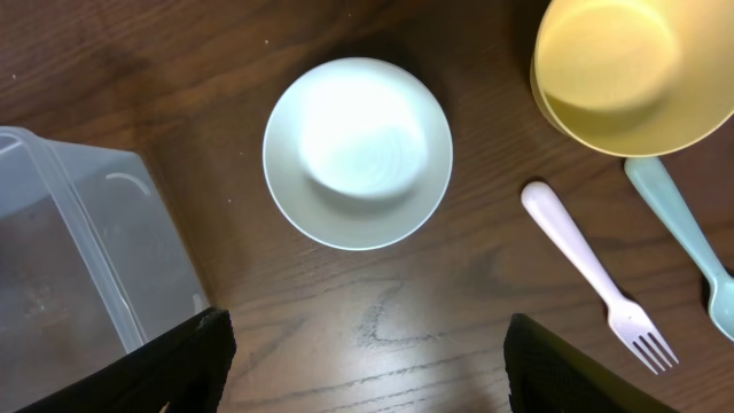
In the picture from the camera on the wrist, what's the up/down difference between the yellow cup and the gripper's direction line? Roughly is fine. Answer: 5cm up.
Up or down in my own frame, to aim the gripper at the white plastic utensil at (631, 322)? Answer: Down.
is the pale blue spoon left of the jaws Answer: No.
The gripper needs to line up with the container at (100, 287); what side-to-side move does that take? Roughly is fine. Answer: 14cm to the left.
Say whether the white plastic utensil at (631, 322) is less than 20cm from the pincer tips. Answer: No.
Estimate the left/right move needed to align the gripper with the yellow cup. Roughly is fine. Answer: 18cm to the right.
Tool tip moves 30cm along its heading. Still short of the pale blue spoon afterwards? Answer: No.
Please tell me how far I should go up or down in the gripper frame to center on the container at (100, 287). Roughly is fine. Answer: 5cm down.
